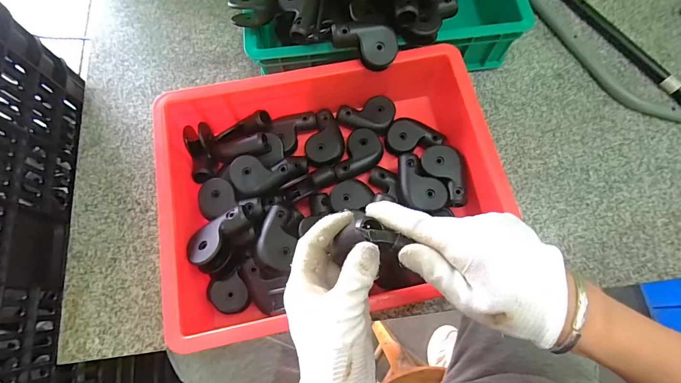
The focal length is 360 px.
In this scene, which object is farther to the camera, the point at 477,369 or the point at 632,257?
the point at 477,369

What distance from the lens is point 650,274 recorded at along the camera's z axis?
1.352 ft

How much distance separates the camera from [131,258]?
0.420 m

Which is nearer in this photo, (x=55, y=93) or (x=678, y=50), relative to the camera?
(x=55, y=93)

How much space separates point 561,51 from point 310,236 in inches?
18.16

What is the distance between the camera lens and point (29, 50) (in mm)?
416

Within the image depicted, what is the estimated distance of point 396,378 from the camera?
56.8 centimetres

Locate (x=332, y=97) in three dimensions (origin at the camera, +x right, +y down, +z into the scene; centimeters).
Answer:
(-1.0, -11.6, 44.4)

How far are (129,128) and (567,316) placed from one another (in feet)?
1.667

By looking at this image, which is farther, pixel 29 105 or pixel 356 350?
pixel 29 105

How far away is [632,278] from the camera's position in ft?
1.349

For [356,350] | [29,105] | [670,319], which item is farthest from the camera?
[670,319]

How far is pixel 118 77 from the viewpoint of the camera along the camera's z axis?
0.488 m

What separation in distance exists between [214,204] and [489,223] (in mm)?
274

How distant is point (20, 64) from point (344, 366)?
1.539ft

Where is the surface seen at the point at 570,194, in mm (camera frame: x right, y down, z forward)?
(282, 4, 442)

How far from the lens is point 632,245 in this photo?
422mm

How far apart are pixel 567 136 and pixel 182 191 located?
47.4cm

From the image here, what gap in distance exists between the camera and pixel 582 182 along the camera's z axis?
0.447m

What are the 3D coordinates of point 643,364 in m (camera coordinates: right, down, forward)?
(0.195, 0.111, 0.232)

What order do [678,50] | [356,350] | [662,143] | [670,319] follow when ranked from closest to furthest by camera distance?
[356,350] < [662,143] < [678,50] < [670,319]

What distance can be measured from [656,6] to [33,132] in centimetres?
84.2

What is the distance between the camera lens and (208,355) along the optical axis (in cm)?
45.2
